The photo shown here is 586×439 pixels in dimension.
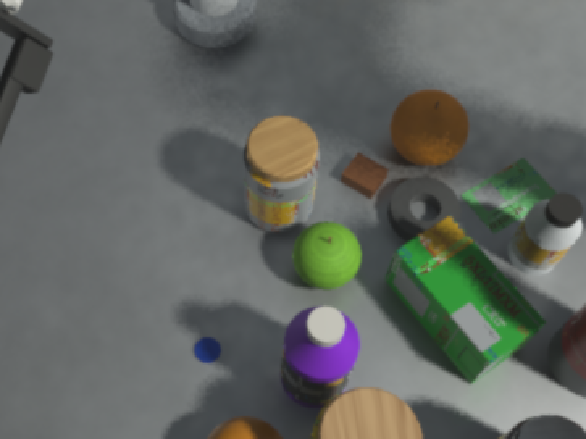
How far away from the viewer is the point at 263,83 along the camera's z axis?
956 millimetres

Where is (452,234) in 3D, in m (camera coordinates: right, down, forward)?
(0.148, 0.014, 0.802)

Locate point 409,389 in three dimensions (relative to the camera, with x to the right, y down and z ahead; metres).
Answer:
(0.109, 0.161, 0.806)

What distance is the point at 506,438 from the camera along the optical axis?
695mm

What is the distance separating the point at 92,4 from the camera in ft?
3.27

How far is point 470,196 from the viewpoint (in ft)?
2.96

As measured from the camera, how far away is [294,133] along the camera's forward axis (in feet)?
2.58

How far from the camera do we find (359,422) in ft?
2.15

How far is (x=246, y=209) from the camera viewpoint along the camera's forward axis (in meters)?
0.87

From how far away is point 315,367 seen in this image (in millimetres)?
696

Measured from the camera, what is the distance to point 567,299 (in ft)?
2.81
